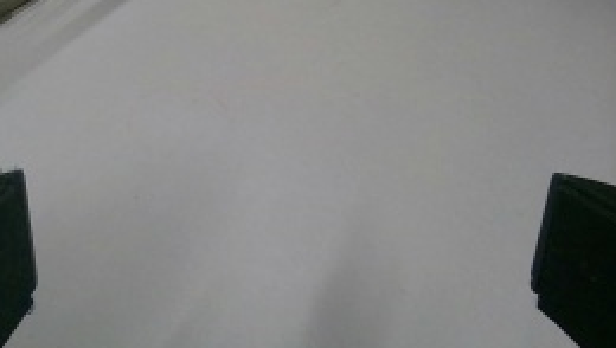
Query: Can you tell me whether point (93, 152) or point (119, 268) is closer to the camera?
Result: It's point (119, 268).
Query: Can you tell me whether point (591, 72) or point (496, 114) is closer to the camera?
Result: It's point (496, 114).
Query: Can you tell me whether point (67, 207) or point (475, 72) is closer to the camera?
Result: It's point (67, 207).
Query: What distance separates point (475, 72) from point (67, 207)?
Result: Around 19.3cm.
